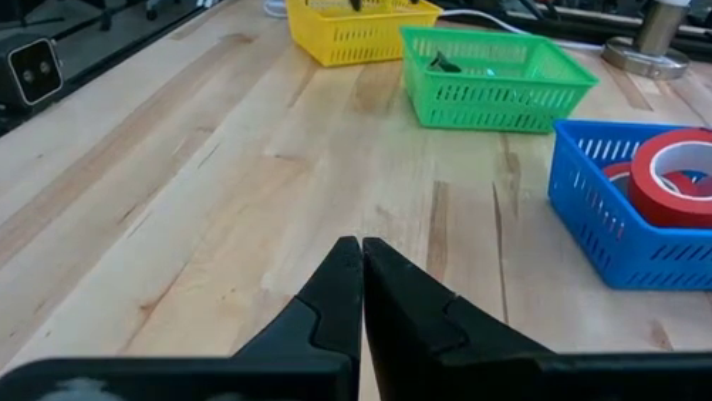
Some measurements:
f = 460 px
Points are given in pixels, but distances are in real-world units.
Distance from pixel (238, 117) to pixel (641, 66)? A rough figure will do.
approx. 495 mm
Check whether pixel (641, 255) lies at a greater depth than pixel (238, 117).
no
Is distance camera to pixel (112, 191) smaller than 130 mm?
no
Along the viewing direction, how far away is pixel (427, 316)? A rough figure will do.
approx. 71 mm
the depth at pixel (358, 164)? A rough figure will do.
approx. 355 mm
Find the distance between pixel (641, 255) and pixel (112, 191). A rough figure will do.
approx. 318 mm
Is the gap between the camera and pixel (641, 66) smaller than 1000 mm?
yes
